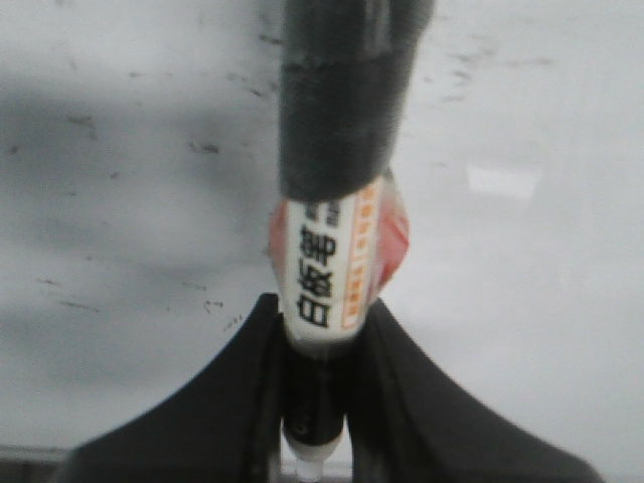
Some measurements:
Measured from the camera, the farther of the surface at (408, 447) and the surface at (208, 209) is the surface at (208, 209).
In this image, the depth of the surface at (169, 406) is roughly 7.2cm.
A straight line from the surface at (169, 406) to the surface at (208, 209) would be 6.9cm long.
